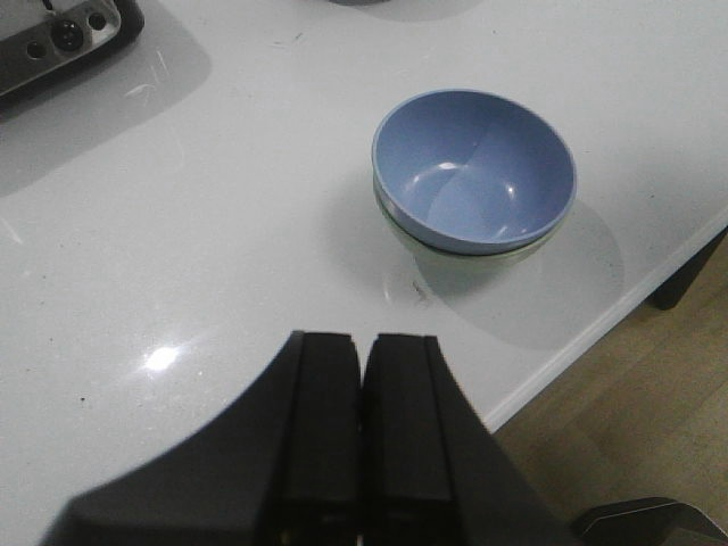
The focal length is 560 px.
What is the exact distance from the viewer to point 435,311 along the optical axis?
1.259 ft

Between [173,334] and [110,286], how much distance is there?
6.9cm

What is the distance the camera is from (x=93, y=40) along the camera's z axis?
0.528 metres

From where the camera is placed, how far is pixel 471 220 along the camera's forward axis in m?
0.398

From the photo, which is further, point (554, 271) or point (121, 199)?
point (121, 199)

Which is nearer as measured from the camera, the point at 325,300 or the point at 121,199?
the point at 325,300

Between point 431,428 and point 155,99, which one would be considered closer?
point 431,428

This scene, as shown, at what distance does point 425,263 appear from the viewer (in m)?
0.405

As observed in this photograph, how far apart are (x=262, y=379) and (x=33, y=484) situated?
0.332 m

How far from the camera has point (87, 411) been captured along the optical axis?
366 millimetres

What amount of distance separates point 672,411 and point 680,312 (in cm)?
22.4

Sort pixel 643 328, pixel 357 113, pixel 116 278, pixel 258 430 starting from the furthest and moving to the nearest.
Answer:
pixel 643 328
pixel 357 113
pixel 116 278
pixel 258 430

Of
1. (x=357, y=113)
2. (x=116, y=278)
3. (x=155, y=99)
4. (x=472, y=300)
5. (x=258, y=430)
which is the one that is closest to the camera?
(x=258, y=430)

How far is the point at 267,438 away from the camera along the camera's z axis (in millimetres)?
78

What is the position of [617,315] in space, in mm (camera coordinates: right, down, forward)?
(168, 45, 374)

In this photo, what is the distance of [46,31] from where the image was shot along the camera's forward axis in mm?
503

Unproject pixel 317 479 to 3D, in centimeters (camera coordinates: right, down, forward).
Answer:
(-0.6, 3.1, 7.5)

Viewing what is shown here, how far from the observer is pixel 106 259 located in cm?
43.0

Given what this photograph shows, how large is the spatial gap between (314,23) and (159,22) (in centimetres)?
16.7

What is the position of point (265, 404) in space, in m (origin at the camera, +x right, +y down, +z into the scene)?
(-0.015, 0.024, 0.087)

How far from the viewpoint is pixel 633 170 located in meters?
0.437

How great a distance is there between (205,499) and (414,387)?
0.041m

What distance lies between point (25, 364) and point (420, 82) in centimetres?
38.6
